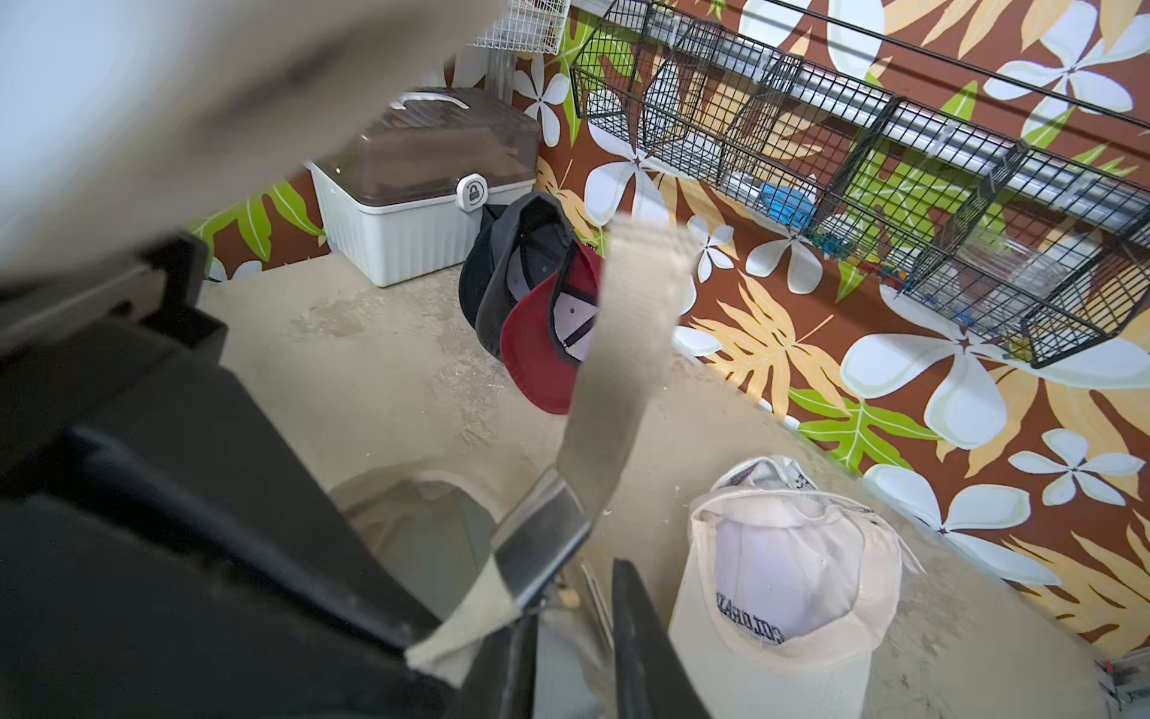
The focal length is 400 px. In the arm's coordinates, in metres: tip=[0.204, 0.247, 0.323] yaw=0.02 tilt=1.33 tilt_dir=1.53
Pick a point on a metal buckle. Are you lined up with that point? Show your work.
Metal buckle: pixel (541, 547)
Going straight down, the gripper lands at: (574, 588)
Offset right in the image ≈ -0.012 m
Offset up in the image ≈ -0.002 m
Image right, in the arm's axes = (cos(yaw), sin(yaw)) = (cos(0.02), sin(0.02)) = (1.000, 0.020)
Image up, in the arm's axes = (-sin(yaw), cos(yaw)) = (-0.020, 1.000)
Move = offset right · image right + offset up · image up = -0.012 · (1.000, 0.020) + (-0.002) · (-0.020, 1.000) = (-0.012, -0.002) m
New position = tip + move = (0.204, 0.247) + (-0.012, -0.002) = (0.192, 0.245) m
Distance to move = √((-0.012)² + (-0.002)²) = 0.012 m
Lined up (within 0.02 m)? 0.012 < 0.02, so yes
